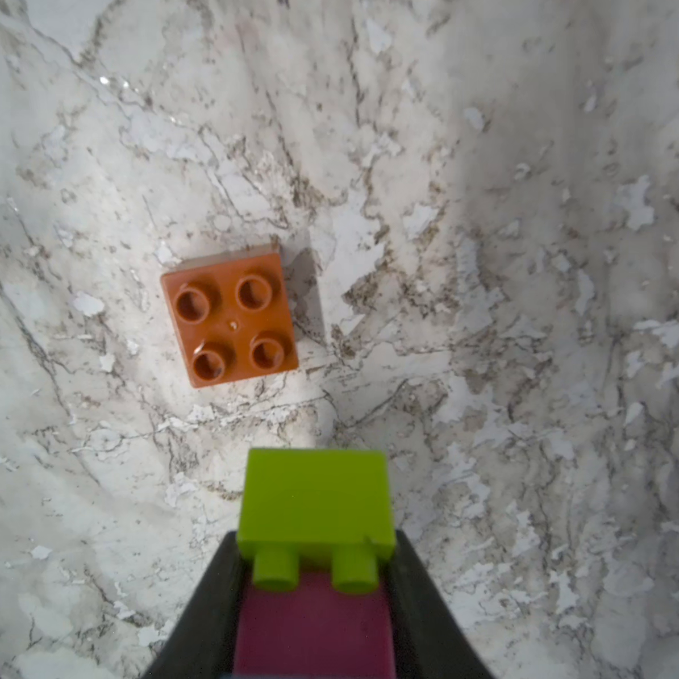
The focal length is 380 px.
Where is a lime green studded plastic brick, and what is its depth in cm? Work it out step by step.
Position in the image: (319, 500)
Edges: (240, 520), (393, 522)
Apparent size = sqrt((393 - 240)**2 + (522 - 520)**2) = 153 px
Physical size ~ 3.1 cm
Distance from the camera = focal length * physical size / apparent size = 380 * 3.1 / 153 = 7.7 cm
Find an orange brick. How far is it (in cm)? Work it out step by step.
Position in the image: (224, 292)
Edges: (174, 327), (288, 306)
Apparent size = sqrt((288 - 174)**2 + (327 - 306)**2) = 116 px
Physical size ~ 3.1 cm
Distance from the camera = focal length * physical size / apparent size = 380 * 3.1 / 116 = 10.2 cm
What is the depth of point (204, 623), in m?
0.067
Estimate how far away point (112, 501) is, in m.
0.146
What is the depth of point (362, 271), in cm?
12.1
